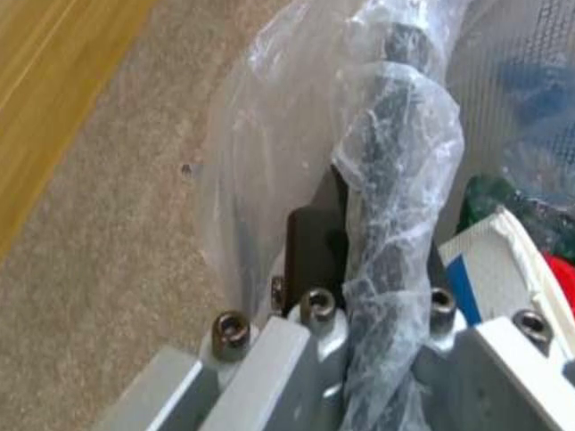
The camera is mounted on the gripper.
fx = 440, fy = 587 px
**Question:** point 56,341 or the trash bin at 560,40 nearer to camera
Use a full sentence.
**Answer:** Checking point 56,341 against the trash bin at 560,40, the one with less depth is the trash bin at 560,40.

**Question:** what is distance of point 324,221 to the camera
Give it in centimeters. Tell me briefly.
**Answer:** Point 324,221 sits 11.8 centimeters from the camera.

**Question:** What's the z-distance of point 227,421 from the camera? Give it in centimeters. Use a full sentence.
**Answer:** The estimated depth of point 227,421 from the camera is 7.2 centimeters.

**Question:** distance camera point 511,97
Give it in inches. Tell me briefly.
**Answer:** Point 511,97 lies at roughly 7.5 inches from the camera.

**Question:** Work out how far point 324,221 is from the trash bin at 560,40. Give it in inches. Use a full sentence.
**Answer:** The distance from point 324,221 to the trash bin at 560,40 is 5.2 inches.

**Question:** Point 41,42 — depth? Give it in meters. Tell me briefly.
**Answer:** Point 41,42 is at a depth of 0.425 meters.

